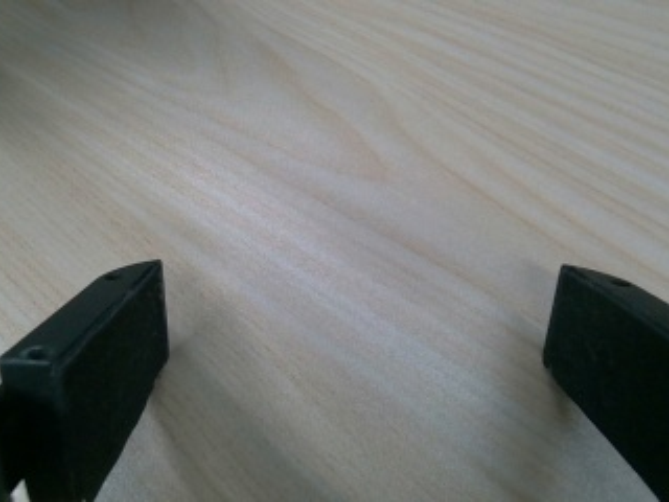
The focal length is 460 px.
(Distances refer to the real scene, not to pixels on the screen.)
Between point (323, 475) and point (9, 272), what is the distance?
0.090 metres

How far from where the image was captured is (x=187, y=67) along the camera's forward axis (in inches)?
5.68

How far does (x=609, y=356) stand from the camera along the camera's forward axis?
76mm

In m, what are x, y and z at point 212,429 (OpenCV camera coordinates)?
(-0.026, 0.038, 0.095)

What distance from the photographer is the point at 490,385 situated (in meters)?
0.102

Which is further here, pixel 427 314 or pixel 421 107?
pixel 421 107

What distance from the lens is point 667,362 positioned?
0.066 meters

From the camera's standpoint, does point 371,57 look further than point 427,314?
Yes

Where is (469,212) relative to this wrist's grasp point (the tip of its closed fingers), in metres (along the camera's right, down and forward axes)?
(0.033, -0.019, 0.010)

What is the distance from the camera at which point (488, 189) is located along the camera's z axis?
0.415 ft

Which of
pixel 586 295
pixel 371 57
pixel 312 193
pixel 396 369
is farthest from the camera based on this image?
pixel 371 57

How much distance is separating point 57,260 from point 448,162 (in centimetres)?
10.8

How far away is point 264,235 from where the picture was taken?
0.383ft

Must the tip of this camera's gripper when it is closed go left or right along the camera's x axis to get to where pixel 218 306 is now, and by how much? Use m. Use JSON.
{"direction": "left", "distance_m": 0.031}

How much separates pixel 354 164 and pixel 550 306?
6.2 centimetres

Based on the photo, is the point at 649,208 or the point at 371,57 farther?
the point at 371,57

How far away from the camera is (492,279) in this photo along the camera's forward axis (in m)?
0.114

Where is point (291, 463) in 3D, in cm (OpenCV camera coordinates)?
(-0.9, 4.4, 9.2)

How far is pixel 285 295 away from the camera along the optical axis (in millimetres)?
109

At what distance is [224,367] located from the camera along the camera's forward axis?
3.97 inches

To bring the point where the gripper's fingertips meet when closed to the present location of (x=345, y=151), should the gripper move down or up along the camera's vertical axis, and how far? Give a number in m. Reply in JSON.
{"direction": "up", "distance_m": 0.037}

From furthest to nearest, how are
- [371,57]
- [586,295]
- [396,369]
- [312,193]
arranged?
[371,57] > [312,193] > [396,369] > [586,295]

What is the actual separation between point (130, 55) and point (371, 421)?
13.6 centimetres

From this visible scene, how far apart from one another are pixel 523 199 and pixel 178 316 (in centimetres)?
9.5

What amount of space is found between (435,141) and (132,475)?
0.114m

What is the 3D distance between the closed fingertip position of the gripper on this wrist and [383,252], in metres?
0.013

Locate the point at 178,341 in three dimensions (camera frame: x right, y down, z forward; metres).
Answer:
(-0.036, 0.021, 0.103)
